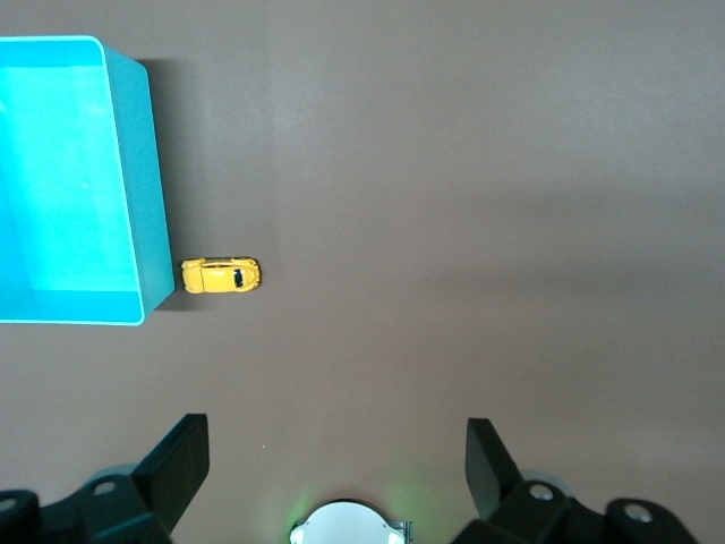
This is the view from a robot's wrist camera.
Query: What distance is point 361,382 from the camera at?
(A) 65.4 centimetres (B) 35.3 centimetres
Result: A
Query: So how far away from us is point 493,251 in this picture?
(A) 121.1 centimetres (B) 58.7 centimetres
Result: B
Query: What's the camera depth reading for the car located at 222,274?
(A) 58.8 centimetres (B) 29.2 centimetres (C) 14.5 centimetres
Result: A
Query: How far is the car located at 222,274 from point 399,26?
(A) 38.1 centimetres (B) 21.2 centimetres
Result: A
Query: I'd like the distance from the camera to point 83,491.
(A) 10.6 centimetres (B) 23.1 centimetres
Result: A
